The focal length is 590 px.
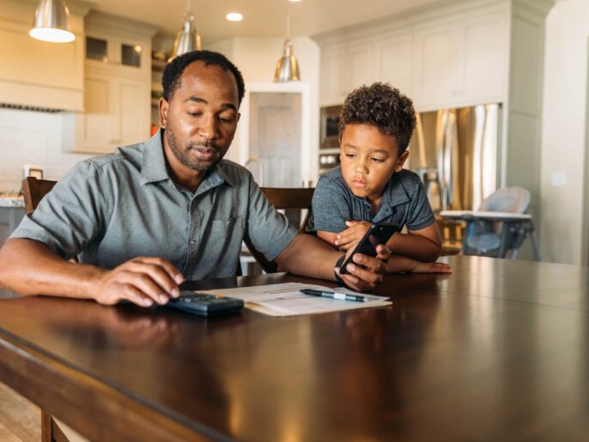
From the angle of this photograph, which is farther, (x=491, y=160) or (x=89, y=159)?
(x=491, y=160)

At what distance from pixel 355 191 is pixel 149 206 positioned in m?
0.57

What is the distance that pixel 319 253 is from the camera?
4.46 ft

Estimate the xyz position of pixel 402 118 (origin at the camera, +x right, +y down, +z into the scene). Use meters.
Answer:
(0.30, -0.29, 1.66)

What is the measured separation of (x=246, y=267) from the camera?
3.86m

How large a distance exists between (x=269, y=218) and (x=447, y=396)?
1085 mm

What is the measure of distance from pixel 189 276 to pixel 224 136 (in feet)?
1.15

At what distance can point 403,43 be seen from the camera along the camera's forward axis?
583 centimetres

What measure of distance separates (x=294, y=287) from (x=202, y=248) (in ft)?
1.35

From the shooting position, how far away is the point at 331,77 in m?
6.50

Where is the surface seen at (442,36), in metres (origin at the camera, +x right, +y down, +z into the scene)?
(1.38, -1.72, 5.50)

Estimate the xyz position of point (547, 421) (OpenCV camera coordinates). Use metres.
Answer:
(0.19, 0.15, 0.45)

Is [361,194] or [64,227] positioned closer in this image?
[64,227]

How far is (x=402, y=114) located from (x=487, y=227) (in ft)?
9.61

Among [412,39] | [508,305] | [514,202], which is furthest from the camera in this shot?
[412,39]

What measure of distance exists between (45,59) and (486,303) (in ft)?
17.8

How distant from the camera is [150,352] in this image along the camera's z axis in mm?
616

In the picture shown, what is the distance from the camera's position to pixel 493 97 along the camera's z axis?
507 centimetres

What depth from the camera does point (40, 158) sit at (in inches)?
235

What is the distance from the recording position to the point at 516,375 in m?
0.58

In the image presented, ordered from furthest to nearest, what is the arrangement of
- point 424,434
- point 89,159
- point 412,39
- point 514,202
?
point 412,39
point 514,202
point 89,159
point 424,434

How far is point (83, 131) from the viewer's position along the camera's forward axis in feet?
19.7
